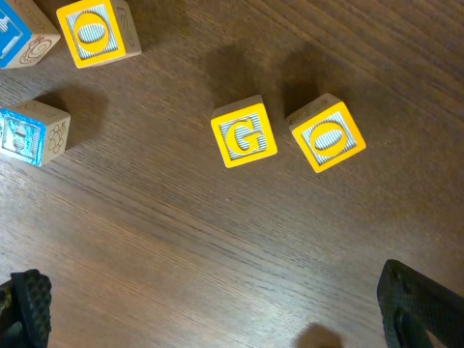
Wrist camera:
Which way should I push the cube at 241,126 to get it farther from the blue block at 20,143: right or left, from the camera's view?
right
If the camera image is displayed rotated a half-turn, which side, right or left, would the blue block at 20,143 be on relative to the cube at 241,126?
right
